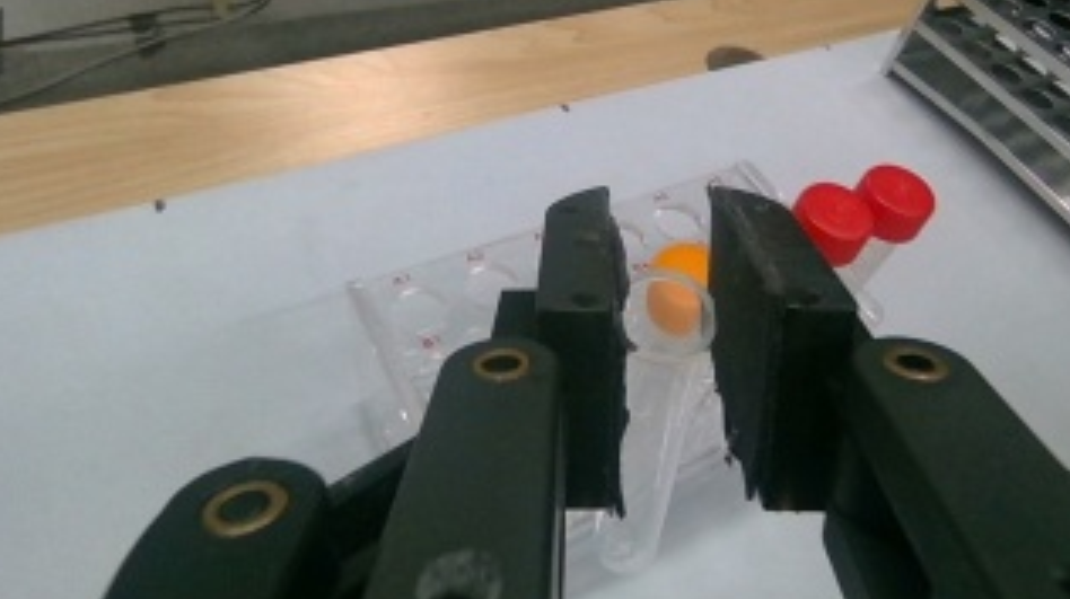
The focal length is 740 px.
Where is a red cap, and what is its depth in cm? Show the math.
Location: (831, 211)
Opposite edges: (805, 190), (860, 245)
Apparent size = sqrt((860 - 805)^2 + (245 - 190)^2) = 78 px
Physical size: about 2.0 cm
Depth = focal length * physical size / apparent size = 740 * 2.0 / 78 = 19.0 cm
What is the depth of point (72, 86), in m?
1.292
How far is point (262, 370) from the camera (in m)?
0.272
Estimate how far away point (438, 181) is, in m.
0.349
